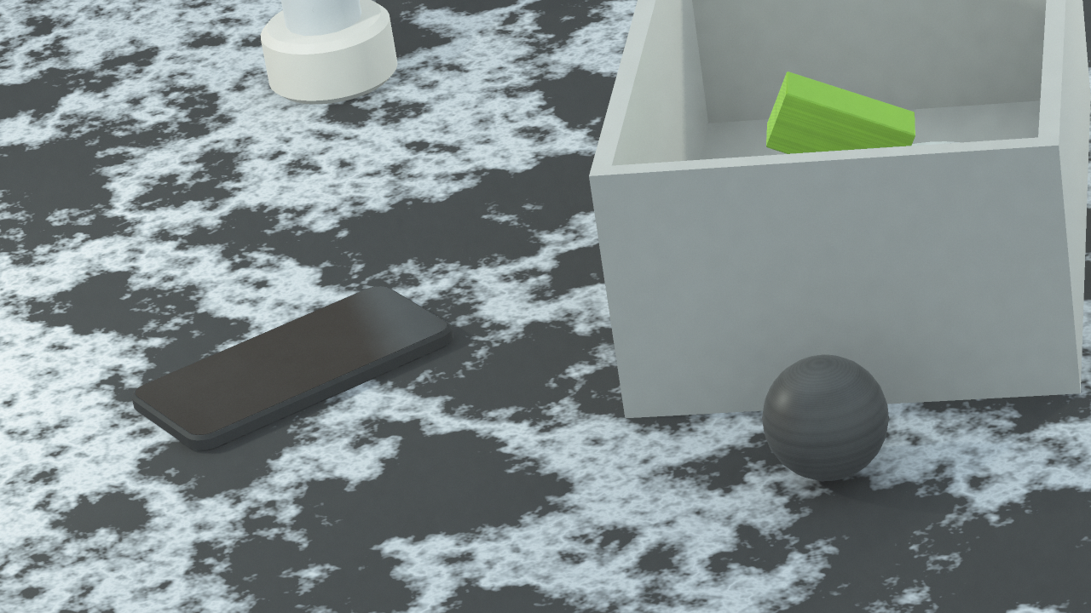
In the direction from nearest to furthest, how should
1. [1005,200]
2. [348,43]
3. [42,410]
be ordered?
[1005,200] < [42,410] < [348,43]

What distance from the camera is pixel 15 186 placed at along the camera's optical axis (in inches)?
81.31

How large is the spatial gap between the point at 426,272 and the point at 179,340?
124 mm

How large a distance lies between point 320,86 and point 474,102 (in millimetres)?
83

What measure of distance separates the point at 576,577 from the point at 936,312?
202 millimetres

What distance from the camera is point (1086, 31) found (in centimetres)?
205.1

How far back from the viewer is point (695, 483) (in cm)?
170.0

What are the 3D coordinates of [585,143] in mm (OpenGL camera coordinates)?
(20, 83, -2015)

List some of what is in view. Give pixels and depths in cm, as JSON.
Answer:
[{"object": "block", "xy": [834, 119], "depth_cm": 174.2}]

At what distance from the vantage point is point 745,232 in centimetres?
170.6

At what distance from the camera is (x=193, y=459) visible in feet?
5.841

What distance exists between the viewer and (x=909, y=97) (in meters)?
1.987

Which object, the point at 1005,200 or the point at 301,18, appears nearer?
the point at 1005,200

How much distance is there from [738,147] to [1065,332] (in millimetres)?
312

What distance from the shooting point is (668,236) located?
1.712 m

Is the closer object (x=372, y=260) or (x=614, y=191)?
(x=614, y=191)

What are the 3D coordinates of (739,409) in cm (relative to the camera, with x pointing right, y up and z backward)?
(8.5, -4.5, -174.9)

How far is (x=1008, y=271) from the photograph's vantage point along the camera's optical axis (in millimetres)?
1699
